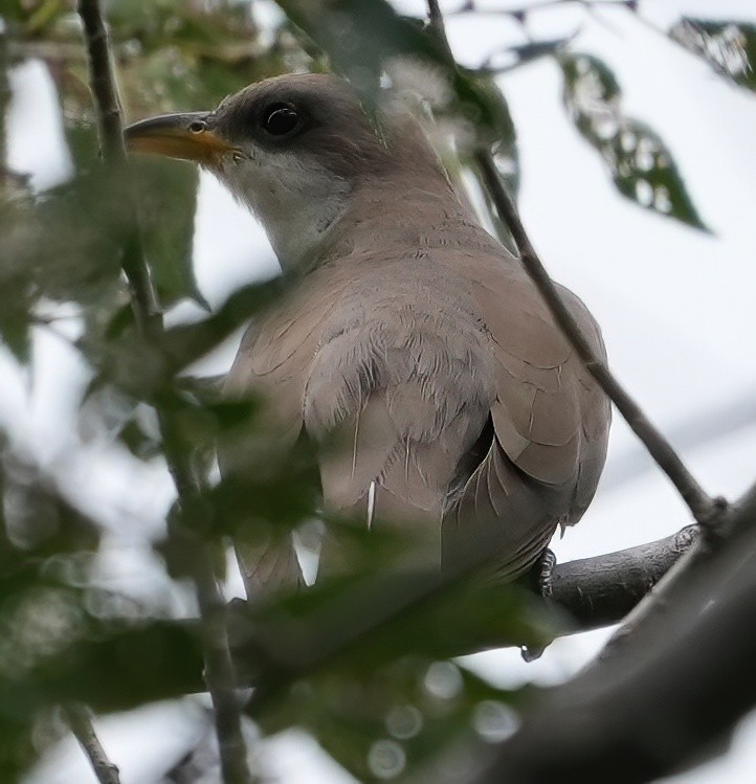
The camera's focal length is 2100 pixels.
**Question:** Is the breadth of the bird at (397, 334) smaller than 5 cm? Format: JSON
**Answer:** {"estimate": false}

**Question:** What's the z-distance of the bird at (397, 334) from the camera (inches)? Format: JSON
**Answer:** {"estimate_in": 16.8}

